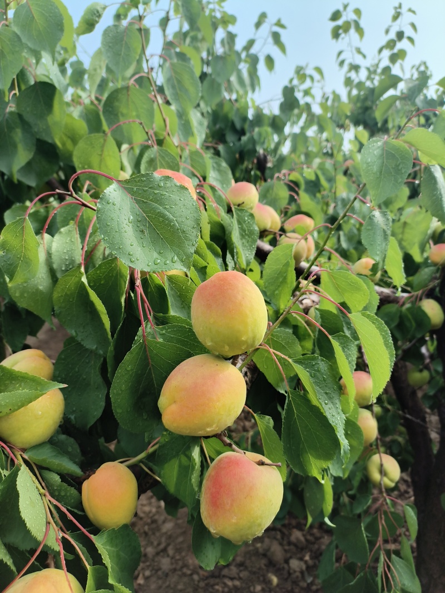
From the camera, how far is the green leaf near (150, 375)?

32.1 centimeters

In this picture, how far from the camera is the red-blushed apricot near (240, 496)?

28.6 centimeters

Ranking the spot at pixel (212, 378) and the spot at pixel (30, 251) by distance from the camera, which comes out farther?

The spot at pixel (30, 251)

Let me know the depth of the cluster of apricot near (220, 406).

28.6 centimeters

